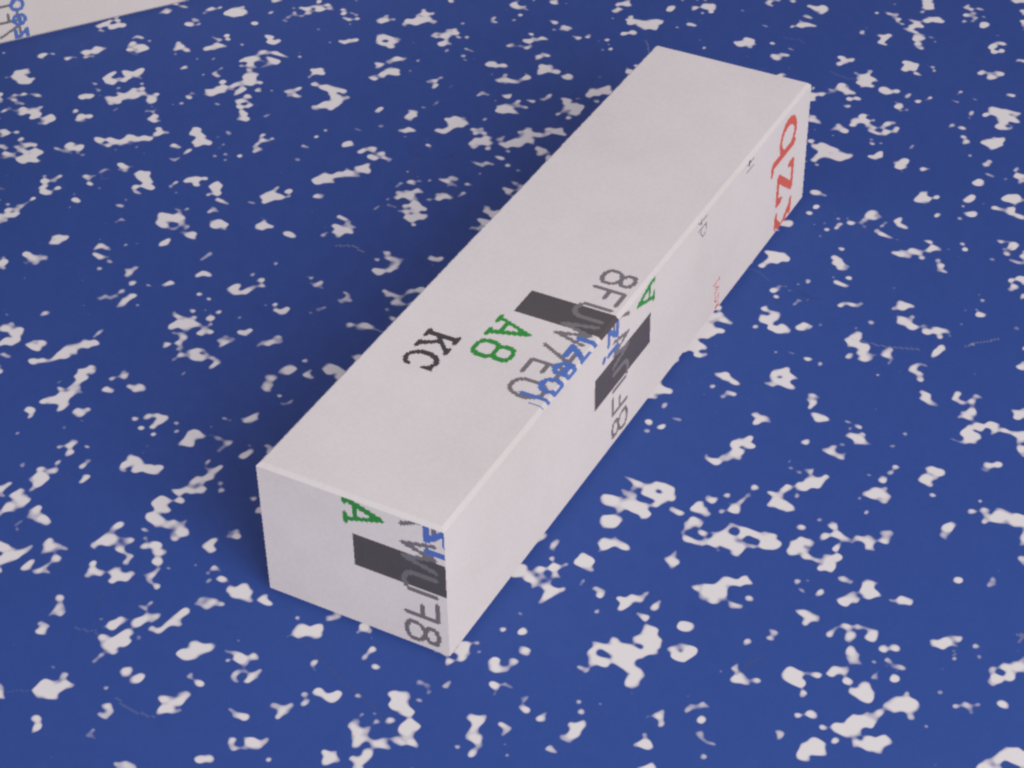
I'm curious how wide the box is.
2.1 inches
